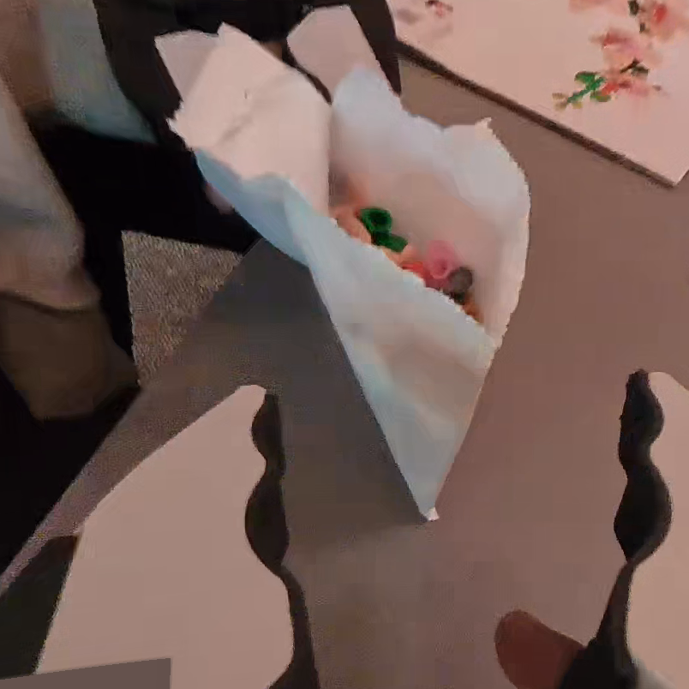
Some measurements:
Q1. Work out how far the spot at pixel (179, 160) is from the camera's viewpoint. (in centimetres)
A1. 35.9 cm.

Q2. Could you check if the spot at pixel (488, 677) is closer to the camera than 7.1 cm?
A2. No.

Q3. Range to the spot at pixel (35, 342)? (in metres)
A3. 0.370 m.

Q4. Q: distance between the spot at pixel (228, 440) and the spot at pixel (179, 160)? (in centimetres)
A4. 27.3 cm.

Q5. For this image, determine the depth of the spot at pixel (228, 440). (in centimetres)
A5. 11.0 cm.

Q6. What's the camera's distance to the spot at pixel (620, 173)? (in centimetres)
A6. 29.8 cm.

